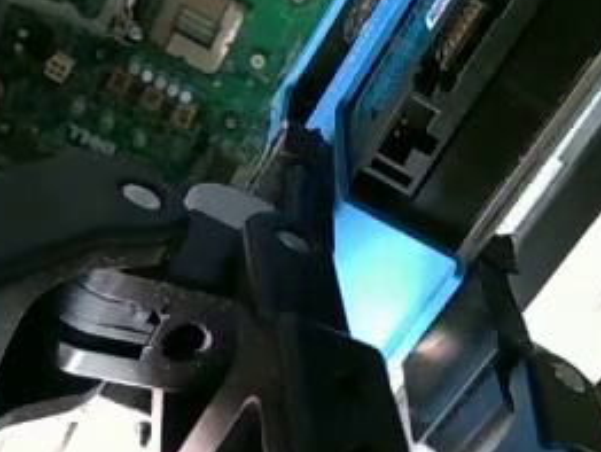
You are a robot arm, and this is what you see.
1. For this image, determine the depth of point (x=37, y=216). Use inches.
3.8 inches.
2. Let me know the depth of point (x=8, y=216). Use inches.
3.8 inches.
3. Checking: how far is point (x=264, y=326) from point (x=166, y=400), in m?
0.021 metres.
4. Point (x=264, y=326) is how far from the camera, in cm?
9.8 centimetres.
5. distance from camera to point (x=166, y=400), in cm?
11.1 centimetres.
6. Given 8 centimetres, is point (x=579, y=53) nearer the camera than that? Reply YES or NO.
NO.
